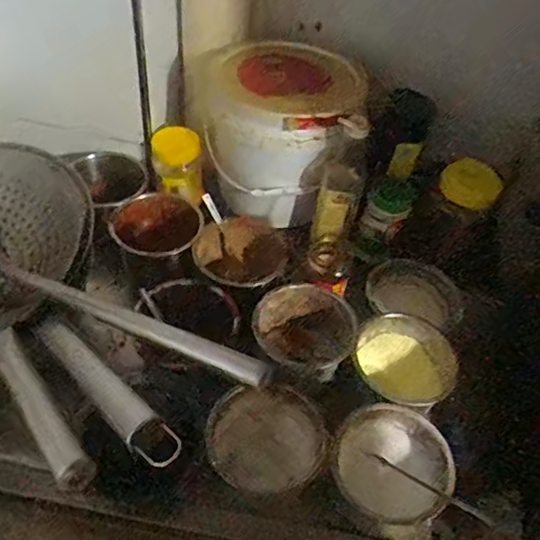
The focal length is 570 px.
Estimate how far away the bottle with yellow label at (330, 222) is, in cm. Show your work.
Opposite edges: (344, 164), (321, 280)
Actual span ≈ 18.1 cm
Span in pixels = √((344 - 321)² + (280 - 164)²) = 118 px
Depth = focal length × actual span / span in pixels = 570 × 18.1 / 118 = 87.4 cm
